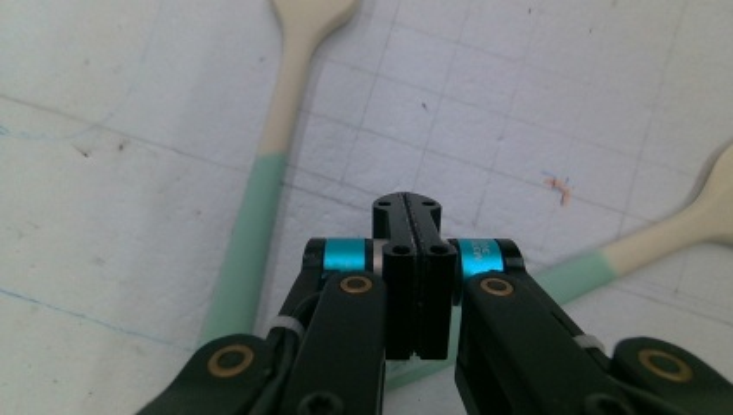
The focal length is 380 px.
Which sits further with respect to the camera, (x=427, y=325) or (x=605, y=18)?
(x=605, y=18)

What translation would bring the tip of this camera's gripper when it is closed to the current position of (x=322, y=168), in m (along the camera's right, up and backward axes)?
(-0.025, 0.021, -0.015)

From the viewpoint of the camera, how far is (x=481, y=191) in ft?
0.420

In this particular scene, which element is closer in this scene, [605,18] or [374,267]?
[374,267]

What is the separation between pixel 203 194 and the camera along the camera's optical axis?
12.9 cm

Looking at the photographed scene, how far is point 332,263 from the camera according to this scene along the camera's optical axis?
7.4cm

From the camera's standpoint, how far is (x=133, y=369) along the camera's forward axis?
12.7 cm

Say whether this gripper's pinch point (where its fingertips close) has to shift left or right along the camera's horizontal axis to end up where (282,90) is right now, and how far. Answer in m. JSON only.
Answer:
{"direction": "left", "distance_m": 0.038}

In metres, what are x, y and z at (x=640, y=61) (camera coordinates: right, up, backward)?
(0.095, 0.050, -0.129)

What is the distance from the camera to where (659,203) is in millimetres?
127

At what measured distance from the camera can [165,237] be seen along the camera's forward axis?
0.129m

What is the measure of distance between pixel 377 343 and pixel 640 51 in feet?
0.460

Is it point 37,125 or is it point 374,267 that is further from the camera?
point 37,125

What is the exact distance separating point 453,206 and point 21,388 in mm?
159

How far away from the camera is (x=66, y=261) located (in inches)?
5.07

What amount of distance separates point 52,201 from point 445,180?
0.447 ft

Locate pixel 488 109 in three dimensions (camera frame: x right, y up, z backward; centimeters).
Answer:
(4.2, 3.3, -12.9)

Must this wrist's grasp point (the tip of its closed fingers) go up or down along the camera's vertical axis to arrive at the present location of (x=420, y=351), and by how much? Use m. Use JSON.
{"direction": "down", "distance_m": 0.023}

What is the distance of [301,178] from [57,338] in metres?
0.100

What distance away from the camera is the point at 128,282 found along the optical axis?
0.421 feet

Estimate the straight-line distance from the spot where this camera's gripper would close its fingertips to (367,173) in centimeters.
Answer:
2.6

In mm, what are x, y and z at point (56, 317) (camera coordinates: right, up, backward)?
(-107, -38, -128)

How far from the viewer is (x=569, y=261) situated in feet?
0.416

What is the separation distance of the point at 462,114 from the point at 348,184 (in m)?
0.046

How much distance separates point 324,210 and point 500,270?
6.9cm
